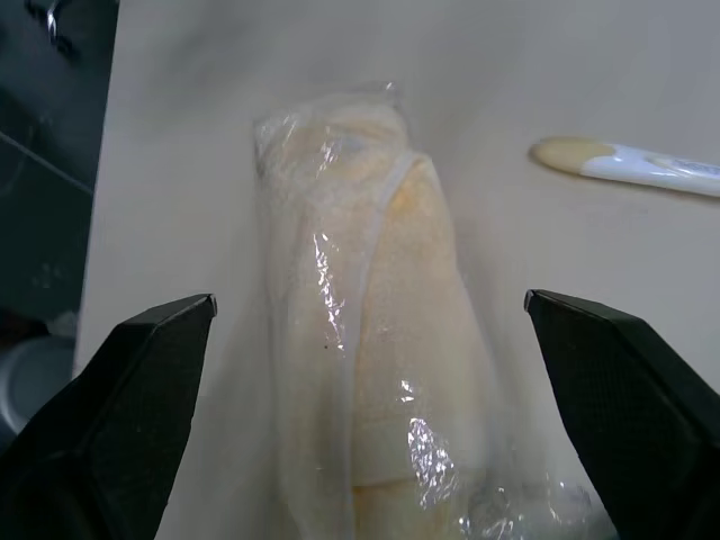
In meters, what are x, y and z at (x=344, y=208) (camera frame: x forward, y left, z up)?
(0.129, 0.003, 0.018)

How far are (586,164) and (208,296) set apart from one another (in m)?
0.15

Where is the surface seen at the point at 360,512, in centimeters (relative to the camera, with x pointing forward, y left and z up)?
(9.4, -0.1, -5.2)

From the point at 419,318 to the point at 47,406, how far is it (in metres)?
0.08

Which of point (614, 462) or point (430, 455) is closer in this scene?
point (614, 462)

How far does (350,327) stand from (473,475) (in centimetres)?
4.3

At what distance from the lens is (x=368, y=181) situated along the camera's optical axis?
13.5 cm

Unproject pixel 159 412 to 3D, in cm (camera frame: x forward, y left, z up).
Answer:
(7.1, 3.1, -2.3)

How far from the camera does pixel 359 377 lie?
0.10m

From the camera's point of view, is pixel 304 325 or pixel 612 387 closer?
pixel 612 387

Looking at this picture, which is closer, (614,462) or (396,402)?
(614,462)

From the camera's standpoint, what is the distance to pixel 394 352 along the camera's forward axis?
0.11 m

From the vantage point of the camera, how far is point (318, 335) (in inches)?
4.20

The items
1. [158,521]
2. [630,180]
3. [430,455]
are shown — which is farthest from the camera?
[630,180]

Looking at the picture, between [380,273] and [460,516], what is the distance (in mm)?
59

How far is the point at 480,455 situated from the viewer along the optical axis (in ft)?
0.33

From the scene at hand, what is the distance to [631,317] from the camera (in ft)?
0.24

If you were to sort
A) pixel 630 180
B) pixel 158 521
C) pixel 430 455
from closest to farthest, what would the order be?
pixel 158 521 → pixel 430 455 → pixel 630 180

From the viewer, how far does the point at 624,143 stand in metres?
0.18

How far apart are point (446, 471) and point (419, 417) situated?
0.50 inches

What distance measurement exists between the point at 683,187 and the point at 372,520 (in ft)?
0.54

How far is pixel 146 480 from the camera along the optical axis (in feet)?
0.22

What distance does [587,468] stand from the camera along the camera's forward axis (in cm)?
7.8
